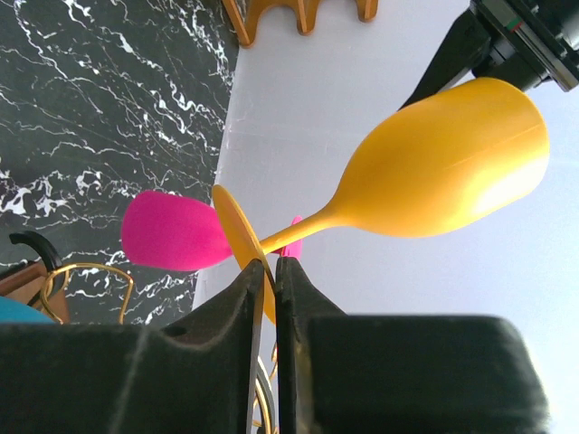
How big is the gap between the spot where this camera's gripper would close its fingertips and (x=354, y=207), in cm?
6.6

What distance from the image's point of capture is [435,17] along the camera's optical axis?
78.1 centimetres

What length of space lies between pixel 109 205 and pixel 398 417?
516 millimetres

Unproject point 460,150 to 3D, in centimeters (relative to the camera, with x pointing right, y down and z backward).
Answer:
(8.4, -3.4, -17.3)

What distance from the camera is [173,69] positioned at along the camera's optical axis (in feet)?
1.882

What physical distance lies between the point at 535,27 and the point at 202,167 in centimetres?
62.4

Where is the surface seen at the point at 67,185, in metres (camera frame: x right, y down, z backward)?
(-0.257, -0.040, -0.407)

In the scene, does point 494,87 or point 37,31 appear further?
point 37,31

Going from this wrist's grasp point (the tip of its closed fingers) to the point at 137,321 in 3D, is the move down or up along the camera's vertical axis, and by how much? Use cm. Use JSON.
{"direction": "down", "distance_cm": 15.2}

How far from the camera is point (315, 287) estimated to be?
0.102 m

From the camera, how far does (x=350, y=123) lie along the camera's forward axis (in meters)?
0.797

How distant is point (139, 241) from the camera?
0.344 m

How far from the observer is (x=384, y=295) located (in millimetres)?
760

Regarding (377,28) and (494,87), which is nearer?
(494,87)

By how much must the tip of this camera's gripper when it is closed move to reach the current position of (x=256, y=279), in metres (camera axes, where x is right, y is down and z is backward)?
(-0.003, 0.004, 0.028)

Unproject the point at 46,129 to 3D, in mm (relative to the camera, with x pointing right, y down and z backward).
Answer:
(-255, -95, -368)

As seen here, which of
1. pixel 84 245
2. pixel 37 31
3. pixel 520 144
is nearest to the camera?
pixel 520 144

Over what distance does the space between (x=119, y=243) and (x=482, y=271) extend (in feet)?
2.247

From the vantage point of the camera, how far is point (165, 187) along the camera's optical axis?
0.609 metres

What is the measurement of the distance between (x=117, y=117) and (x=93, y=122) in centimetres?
4.3

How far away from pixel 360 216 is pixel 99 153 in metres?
0.387

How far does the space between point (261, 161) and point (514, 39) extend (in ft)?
2.139

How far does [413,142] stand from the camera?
0.179 m

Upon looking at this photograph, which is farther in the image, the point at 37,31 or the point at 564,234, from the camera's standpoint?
the point at 564,234

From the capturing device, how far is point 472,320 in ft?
0.112

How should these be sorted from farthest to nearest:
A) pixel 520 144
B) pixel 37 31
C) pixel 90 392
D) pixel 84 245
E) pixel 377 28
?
pixel 377 28
pixel 84 245
pixel 37 31
pixel 520 144
pixel 90 392

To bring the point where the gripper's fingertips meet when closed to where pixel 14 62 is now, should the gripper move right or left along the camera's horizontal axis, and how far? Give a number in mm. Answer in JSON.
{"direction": "left", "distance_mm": 247}
